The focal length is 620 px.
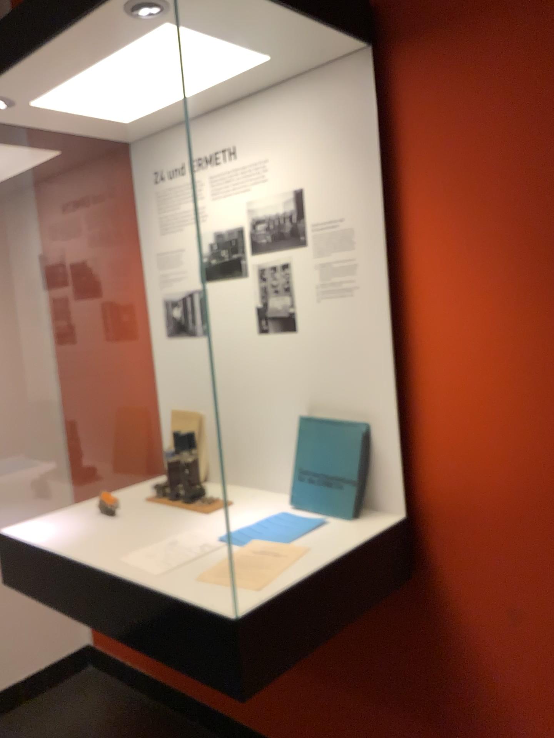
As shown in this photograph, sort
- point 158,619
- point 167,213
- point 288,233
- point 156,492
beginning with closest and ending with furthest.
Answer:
1. point 158,619
2. point 288,233
3. point 156,492
4. point 167,213

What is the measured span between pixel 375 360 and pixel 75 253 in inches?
47.7

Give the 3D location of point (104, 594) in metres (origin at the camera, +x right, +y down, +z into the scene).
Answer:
(-0.37, 0.50, 1.34)

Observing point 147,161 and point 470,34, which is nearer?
point 470,34

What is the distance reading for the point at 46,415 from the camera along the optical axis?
8.10 ft

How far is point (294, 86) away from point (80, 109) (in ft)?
3.71

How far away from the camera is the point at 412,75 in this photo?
1.37 meters

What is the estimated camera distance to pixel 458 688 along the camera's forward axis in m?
1.47

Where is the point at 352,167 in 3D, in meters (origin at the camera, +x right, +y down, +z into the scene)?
(0.18, -0.45, 1.46)

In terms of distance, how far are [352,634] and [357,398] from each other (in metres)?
0.65

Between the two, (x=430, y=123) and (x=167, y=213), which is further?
(x=167, y=213)

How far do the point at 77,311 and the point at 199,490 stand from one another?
960 millimetres

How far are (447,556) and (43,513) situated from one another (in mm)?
1598

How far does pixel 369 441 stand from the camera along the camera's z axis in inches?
60.1

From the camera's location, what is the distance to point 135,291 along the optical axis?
2146 mm

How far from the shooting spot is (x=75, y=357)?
2.42 meters

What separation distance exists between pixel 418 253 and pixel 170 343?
36.3 inches

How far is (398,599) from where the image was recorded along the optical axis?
1.57 meters

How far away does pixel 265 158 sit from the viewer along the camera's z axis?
5.42 feet

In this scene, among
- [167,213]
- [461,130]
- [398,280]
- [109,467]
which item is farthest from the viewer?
[109,467]

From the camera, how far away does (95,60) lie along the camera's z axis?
133 centimetres

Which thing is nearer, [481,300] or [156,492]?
[481,300]

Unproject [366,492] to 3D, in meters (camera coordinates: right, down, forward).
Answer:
(0.22, 0.33, 1.54)
